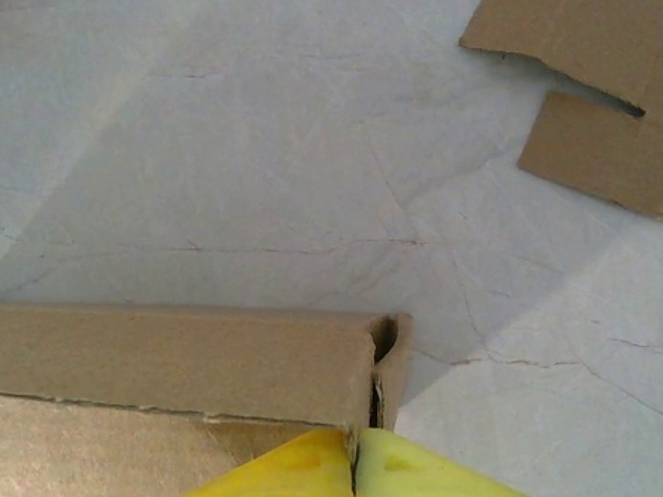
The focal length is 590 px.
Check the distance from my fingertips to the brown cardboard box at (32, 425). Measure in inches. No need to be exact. About 2in.
